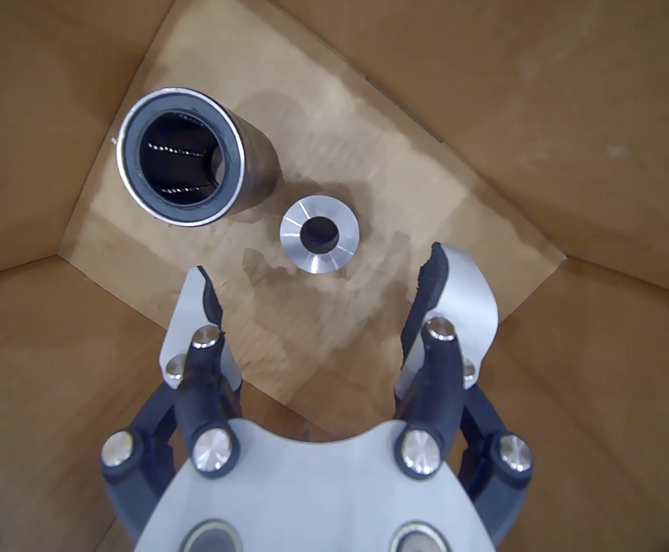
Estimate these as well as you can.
Is pixel <208, 220> or the linear bearing at pixel <181, 156> the nearer one?
Answer:
pixel <208, 220>
Depth estimate for the small metal bushing at pixel <320, 237>, please. Answer in meters. A rough figure will do. Leave out the unit.
Answer:
0.13
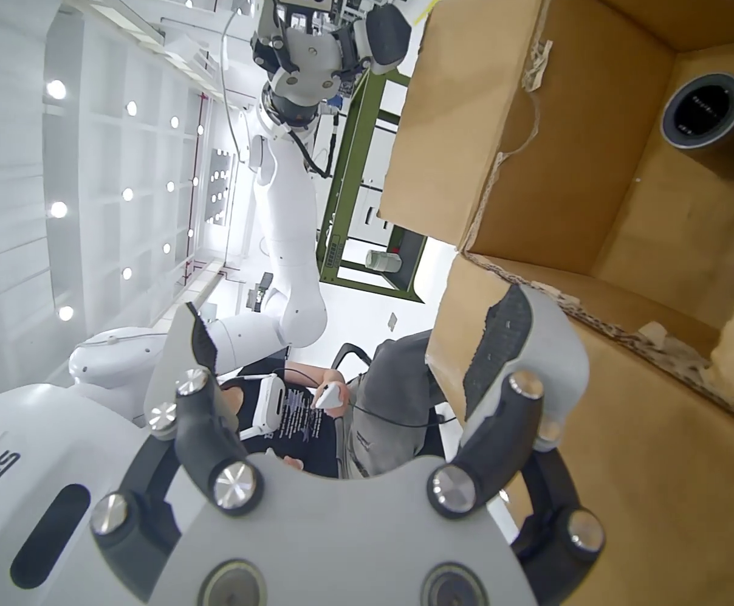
Is pixel <556, 30> or pixel <72, 547> the nearer one?
Answer:
pixel <72, 547>
Depth estimate for pixel <61, 313>, please. Answer in meters. A rough figure will do. Leave out the unit.
Answer:
3.44
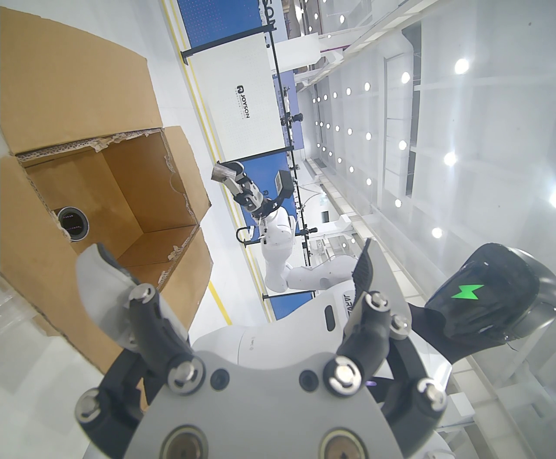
Is pixel <471, 33> or the boxed cylinder at pixel <72, 223> the nearer one?
Answer:
boxed cylinder at pixel <72, 223>
Depth estimate for pixel <332, 100>, please. Answer in meters. A rough figure will do. Leave out the unit.
Answer:
7.35
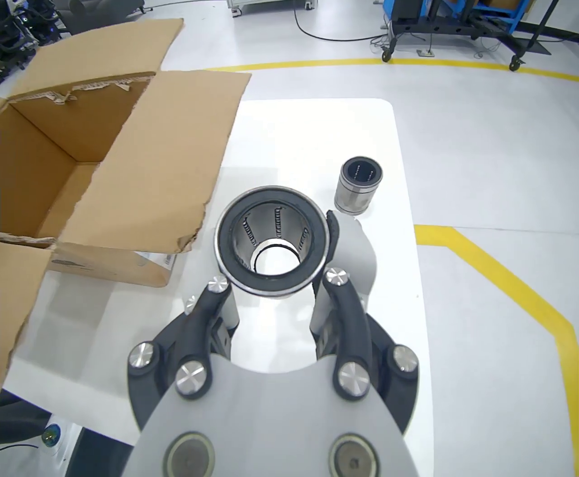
Is pixel <245, 216> or pixel <380, 72> the nearer one?
Answer:
pixel <245, 216>
Depth estimate for pixel <97, 165>, please. Answer in meters. A rough figure will do. Leave out the unit.
Answer:
0.42
